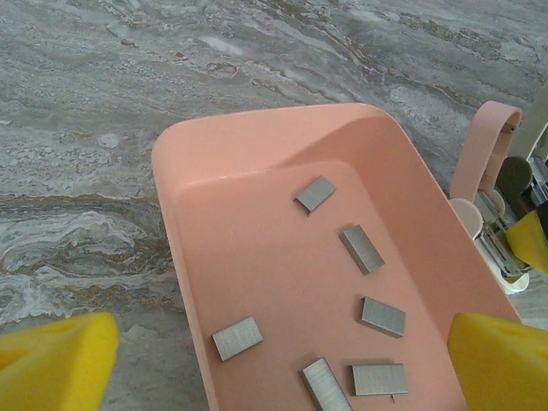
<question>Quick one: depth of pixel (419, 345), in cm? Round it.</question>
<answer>Pixel (419, 345) sits about 17 centimeters away.</answer>
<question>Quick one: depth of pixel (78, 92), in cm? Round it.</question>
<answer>Pixel (78, 92) sits about 20 centimeters away.</answer>
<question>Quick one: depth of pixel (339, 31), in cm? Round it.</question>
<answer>Pixel (339, 31) sits about 29 centimeters away.</answer>
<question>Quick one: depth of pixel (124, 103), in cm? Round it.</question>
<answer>Pixel (124, 103) sits about 20 centimeters away.</answer>
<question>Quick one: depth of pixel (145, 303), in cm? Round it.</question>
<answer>Pixel (145, 303) sits about 15 centimeters away.</answer>
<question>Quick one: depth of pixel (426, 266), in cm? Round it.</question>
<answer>Pixel (426, 266) sits about 18 centimeters away.</answer>
